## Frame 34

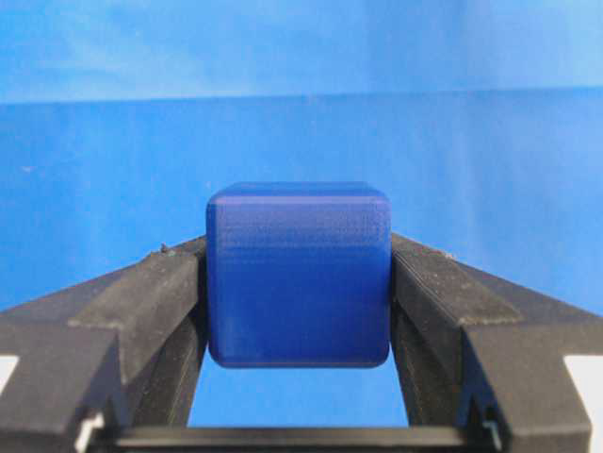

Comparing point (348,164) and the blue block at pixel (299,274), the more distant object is point (348,164).
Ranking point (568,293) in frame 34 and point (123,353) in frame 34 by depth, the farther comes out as point (568,293) in frame 34.
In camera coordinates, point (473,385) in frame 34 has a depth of 9.3 cm.
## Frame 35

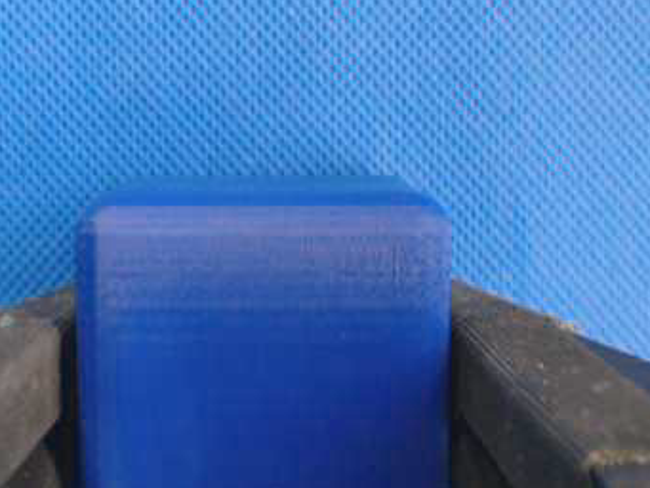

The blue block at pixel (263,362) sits 13.2 cm from the camera.
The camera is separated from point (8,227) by 17.2 cm.
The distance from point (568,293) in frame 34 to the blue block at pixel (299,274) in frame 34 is 25.8 cm.
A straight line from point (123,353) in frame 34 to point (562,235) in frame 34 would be 30.2 cm long.
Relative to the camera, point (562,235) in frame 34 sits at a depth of 34.0 cm.
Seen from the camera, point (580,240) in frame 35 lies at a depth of 17.8 cm.
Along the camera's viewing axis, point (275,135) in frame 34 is 34.1 cm out.
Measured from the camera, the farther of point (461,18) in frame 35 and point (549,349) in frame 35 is point (461,18) in frame 35.
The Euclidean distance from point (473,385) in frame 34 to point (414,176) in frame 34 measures 25.6 cm.
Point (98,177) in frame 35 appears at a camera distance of 17.2 cm.
